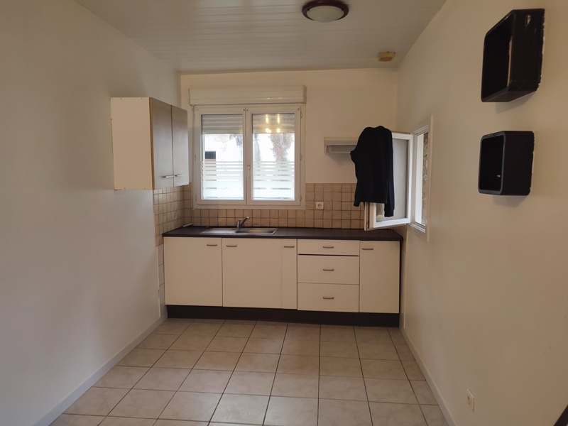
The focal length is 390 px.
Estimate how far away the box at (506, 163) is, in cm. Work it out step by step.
Edges: (506, 130), (506, 195)
Real span ~ 25.5 cm
Apparent span = 195 - 130 = 65 px
Depth = focal length * real span / apparent span = 390 * 25.5 / 65 = 153.0 cm
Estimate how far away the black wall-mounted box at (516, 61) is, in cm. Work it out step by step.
Edges: (514, 9), (509, 101)
Real span ~ 35.9 cm
Apparent span = sqrt((514 - 509)**2 + (101 - 9)**2) = 92 px
Depth = focal length * real span / apparent span = 390 * 35.9 / 92 = 152.2 cm
